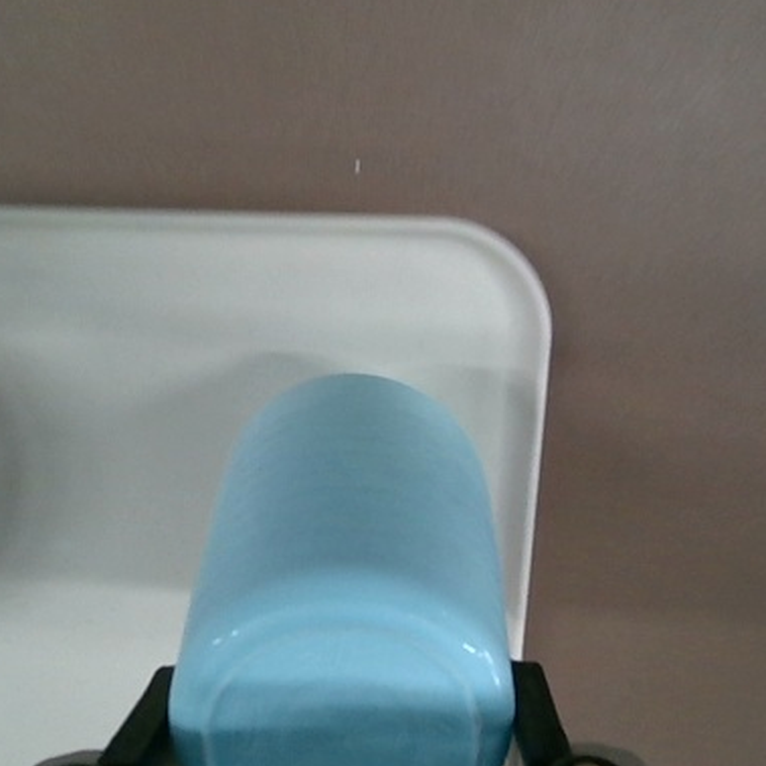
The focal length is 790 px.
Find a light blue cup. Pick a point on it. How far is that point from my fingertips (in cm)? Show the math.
Where the fingertips would meet: at (351, 699), depth ≈ 16.4 cm
Light blue cup: at (342, 702), depth ≈ 12.7 cm
Forward = object depth - fingertip depth = 12.7 - 16.4 = -3.7 cm
Right of the fingertips ≈ 0.1 cm
Down from the fingertips ≈ -1.3 cm
Straight-line distance = √(forward² + right² + down²) = √((-3.7)² + 0.1² + (-1.3)²) = 3.9 cm
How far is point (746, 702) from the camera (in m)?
0.284
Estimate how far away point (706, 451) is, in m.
0.254
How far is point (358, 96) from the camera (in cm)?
21.9
